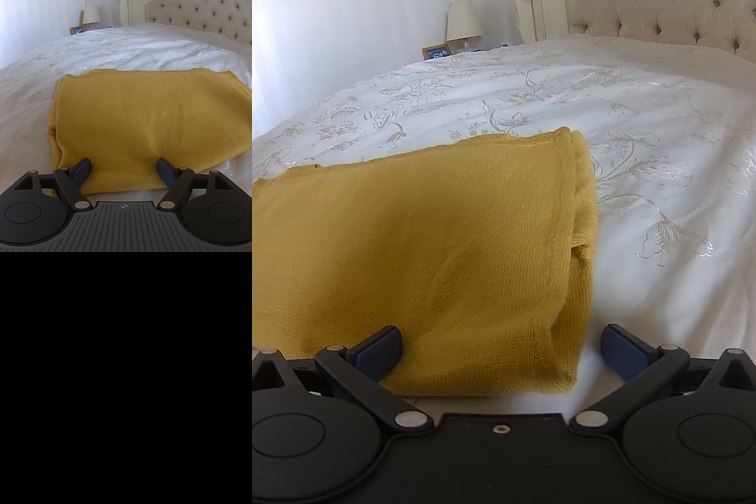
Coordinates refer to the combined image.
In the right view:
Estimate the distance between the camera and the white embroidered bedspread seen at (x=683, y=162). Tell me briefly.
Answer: 22.9 centimetres from the camera.
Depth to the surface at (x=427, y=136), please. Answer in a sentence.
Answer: The depth is 32.4 centimetres.
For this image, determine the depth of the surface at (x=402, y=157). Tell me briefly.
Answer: About 27.6 centimetres from the camera.
